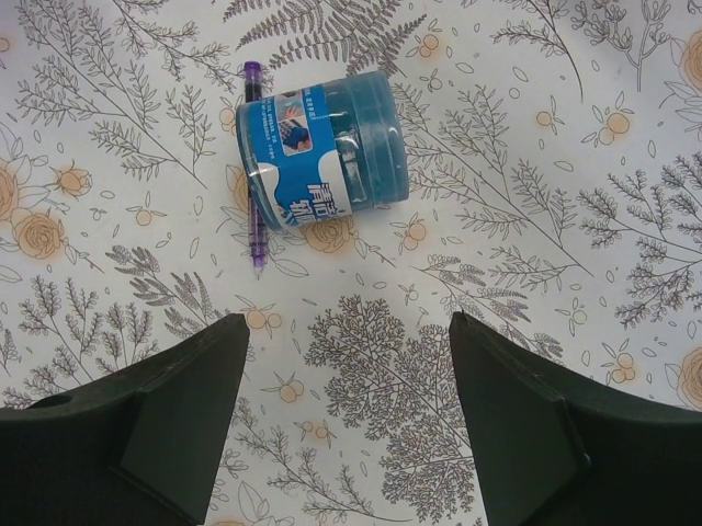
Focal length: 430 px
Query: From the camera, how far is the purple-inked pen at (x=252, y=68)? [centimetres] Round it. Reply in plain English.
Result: It's about 24 cm away.
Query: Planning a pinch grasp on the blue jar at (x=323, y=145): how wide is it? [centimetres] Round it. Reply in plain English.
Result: roughly 7 cm
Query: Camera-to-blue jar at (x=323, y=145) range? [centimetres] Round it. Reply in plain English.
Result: Depth: 18 cm.
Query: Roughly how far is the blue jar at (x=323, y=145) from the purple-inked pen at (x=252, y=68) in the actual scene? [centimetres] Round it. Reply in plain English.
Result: I get 9 cm.
